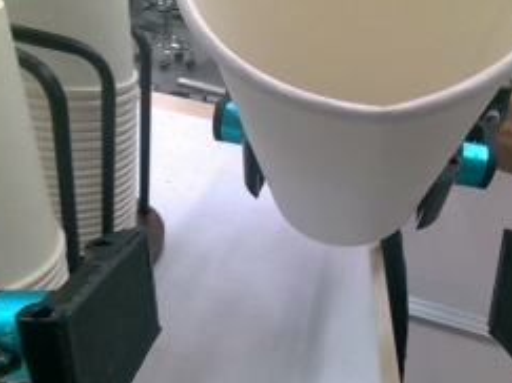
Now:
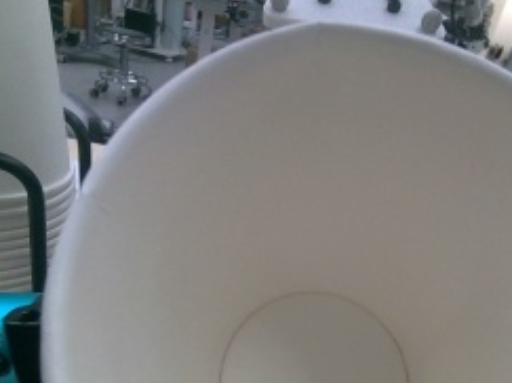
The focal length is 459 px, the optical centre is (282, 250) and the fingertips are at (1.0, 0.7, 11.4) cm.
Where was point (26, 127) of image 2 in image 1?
[101, 25]
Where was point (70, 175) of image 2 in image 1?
[133, 80]
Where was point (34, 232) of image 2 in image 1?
[106, 127]
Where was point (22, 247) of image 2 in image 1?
[96, 140]
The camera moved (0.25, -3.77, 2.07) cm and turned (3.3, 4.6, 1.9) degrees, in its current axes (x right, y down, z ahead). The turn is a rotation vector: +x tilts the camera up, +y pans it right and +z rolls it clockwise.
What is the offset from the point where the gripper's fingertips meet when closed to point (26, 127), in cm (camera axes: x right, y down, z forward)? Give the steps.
Match in image 1: (101, 25)
Lens distortion: small
Corrected for the turn = (101, 25) rotated by (-3.3, -4.6, -1.9) degrees = (55, 56)
Disparity in y = 56 - 127 = -71 px
Pixels from centre = 56 - 250 = -194 px
Depth = (focal length · move down - pixels from centre · move ahead) / disparity = (459 · (-3.77) - (-194) · 2.07) / (-71) = (-1730.43 - (-401.58)) / (-71) = -1328.85 / (-71) = 18.7 cm
Right of the camera = (x - centre x) · depth / focal length = (26 - 282) · 18.7 / 459 = -10.4 cm
Down from the camera = (y - centre y) · depth / focal length = (127 - 250) · 18.7 / 459 = -5.0 cm
From the fingertips = (right, down, depth) - fingertips = (-10.4, -5.0, 18.7) - (1.0, 0.7, 11.4) = (-11.4, -5.7, 7.3) cm
Between the fingers? no
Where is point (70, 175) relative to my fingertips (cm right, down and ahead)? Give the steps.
Match in image 1: (133, 80)
Lens distortion: small
Corrected for the turn = (133, 80) rotated by (-3.3, -4.6, -1.9) degrees = (89, 111)
Disparity in y = 111 - 175 = -64 px
Pixels from centre = 111 - 250 = -139 px
Depth = (focal length · move down - pixels from centre · move ahead) / disparity = (459 · (-3.77) - (-139) · 2.07) / (-64) = (-1730.43 - (-287.73)) / (-64) = -1442.7 / (-64) = 22.5 cm
Right of the camera = (x - centre x) · depth / focal length = (70 - 282) · 22.5 / 459 = -10.4 cm
Down from the camera = (y - centre y) · depth / focal length = (175 - 250) · 22.5 / 459 = -3.7 cm
From the fingertips = (right, down, depth) - fingertips = (-10.4, -3.7, 22.5) - (1.0, 0.7, 11.4) = (-11.4, -4.4, 11.1) cm
Between the fingers? no
